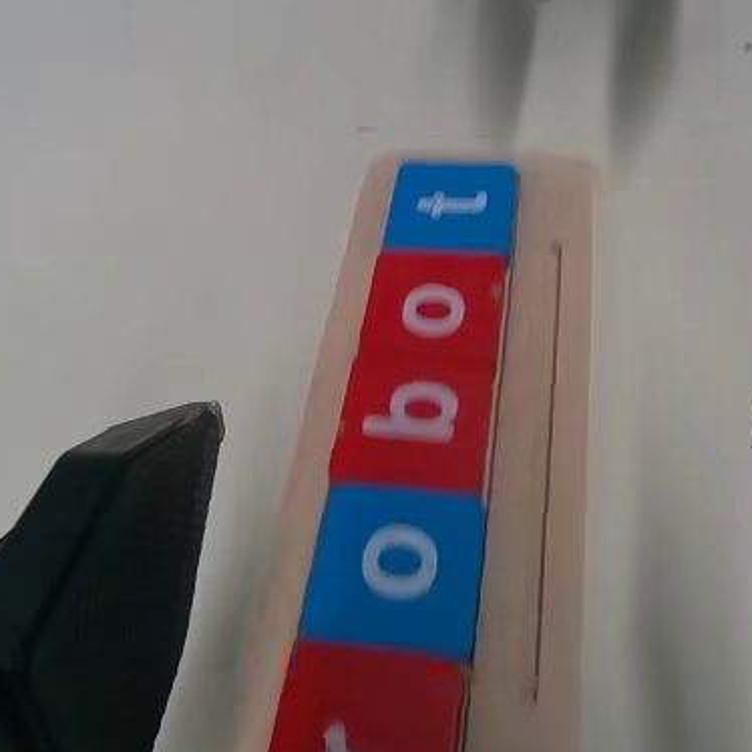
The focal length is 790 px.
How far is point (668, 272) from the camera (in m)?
0.19
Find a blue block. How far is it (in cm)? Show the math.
Position in the image: (397, 568)
Endpoints: (315, 555), (480, 581)
Span in pixels = √((480 - 315)² + (581 - 555)²) = 167 px
Real span ≈ 2.7 cm
Distance from the camera = focal length × real span / span in pixels = 790 × 2.7 / 167 = 12.8 cm
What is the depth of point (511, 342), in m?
0.17
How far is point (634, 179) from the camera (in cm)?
21.2
